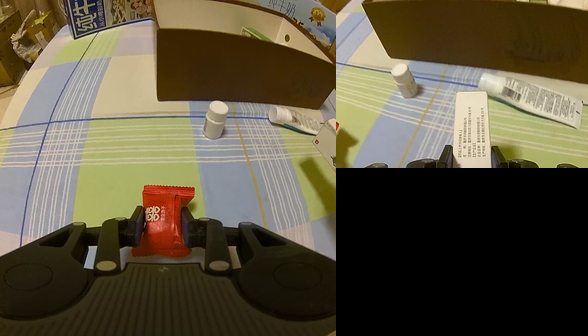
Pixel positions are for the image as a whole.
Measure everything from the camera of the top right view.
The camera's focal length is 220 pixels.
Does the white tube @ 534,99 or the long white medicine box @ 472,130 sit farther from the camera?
Farther: the white tube

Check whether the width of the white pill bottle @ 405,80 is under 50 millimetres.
yep

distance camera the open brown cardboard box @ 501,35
Maybe 263 millimetres.

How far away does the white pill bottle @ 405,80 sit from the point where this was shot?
Estimated at 295 millimetres.

